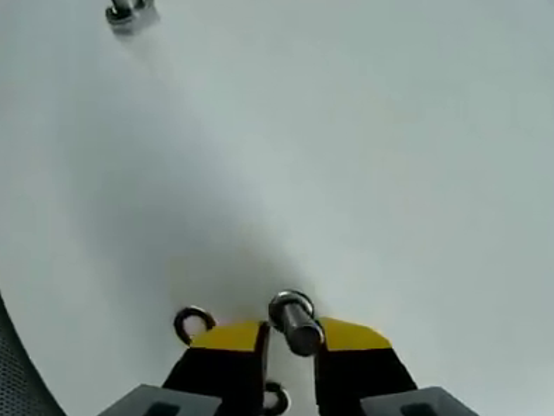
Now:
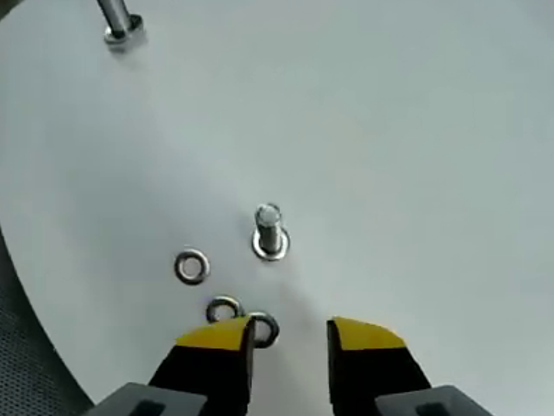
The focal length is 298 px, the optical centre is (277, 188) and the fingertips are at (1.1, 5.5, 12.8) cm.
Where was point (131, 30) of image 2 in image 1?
[139, 7]
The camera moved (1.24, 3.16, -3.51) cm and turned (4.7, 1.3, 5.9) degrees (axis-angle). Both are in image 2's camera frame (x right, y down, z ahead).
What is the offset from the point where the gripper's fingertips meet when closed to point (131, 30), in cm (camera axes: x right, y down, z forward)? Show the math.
Match in image 1: (139, 7)
Lens distortion: too large to triangulate
Depth by eye ≈ 19.6 cm
Right of the camera ≈ -11.9 cm
Down from the camera ≈ -12.9 cm
Offset = (right, down, depth) − fingertips = (-11.9, -12.9, 19.6) − (1.1, 5.5, 12.8) = (-13.0, -18.4, 6.8) cm
Between the fingers? no
